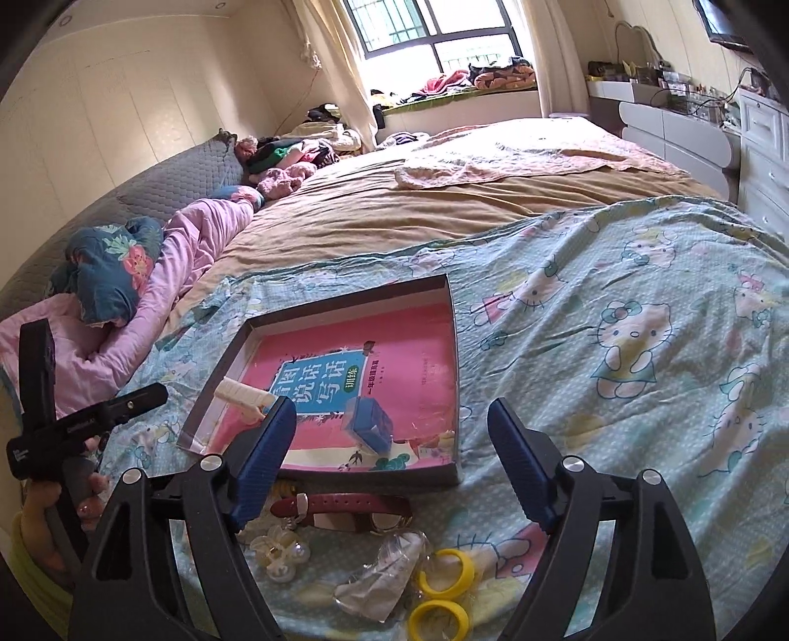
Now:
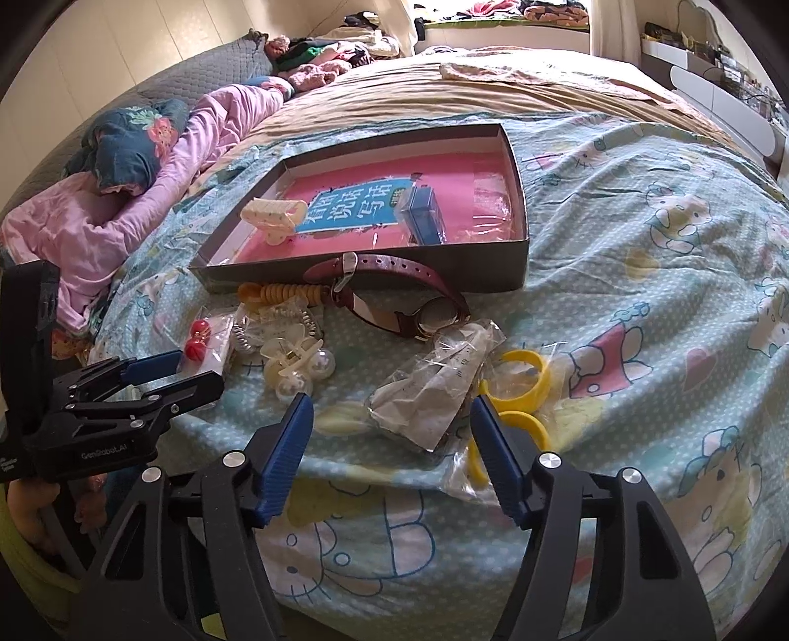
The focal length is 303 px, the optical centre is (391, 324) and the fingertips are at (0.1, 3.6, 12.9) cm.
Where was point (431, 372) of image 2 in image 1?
[374, 578]
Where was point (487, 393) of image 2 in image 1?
[423, 585]
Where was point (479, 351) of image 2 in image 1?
[412, 559]
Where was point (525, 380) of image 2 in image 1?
[455, 571]
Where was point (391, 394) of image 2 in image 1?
[348, 591]
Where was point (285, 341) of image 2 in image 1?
[268, 538]
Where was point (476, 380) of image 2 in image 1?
[415, 572]
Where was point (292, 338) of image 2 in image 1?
[273, 536]
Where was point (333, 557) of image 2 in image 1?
out of view
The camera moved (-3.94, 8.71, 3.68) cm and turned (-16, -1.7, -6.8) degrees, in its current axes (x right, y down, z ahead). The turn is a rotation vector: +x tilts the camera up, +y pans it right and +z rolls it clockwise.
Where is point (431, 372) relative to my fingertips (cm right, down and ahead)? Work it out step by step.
Match in image 1: (374, 578)
Lens distortion: too large to triangulate
Estimated depth: about 13.8 cm
Right of the camera = (x - centre x) * depth / focal length = (431 - 391) * 13.8 / 303 = 1.8 cm
Down from the camera = (y - centre y) * depth / focal length = (372 - 324) * 13.8 / 303 = 2.2 cm
From the fingertips = (right, down, depth) - fingertips = (1.8, 2.2, 13.8) - (0.1, 3.6, 12.9) = (1.7, -1.4, 0.9) cm
Between the fingers? maybe
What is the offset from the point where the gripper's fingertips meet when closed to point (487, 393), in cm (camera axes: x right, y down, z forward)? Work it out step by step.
Match in image 1: (423, 585)
Lens distortion: large, but it has little effect on this depth
With the camera's turn undone = (423, 585) rotated by (16, 1.7, 6.8) degrees = (404, 466)
Disparity in x = 404 - 487 = -83 px
Pixels from centre = 404 - 391 = 13 px
Depth = (focal length * move right - pixels from centre * move ahead) / disparity = (303 * (-3.94) - 13 * 3.68) / (-83) = (-1193.82 - 47.84) / (-83) = -1241.66 / (-83) = 15.0 cm
Right of the camera: about 5.0 cm
Down from the camera: about 3.6 cm
From the fingertips = (right, down, depth) - fingertips = (5.0, 3.6, 15.0) - (0.1, 3.6, 12.9) = (4.9, 0.0, 2.1) cm
Between the fingers? no
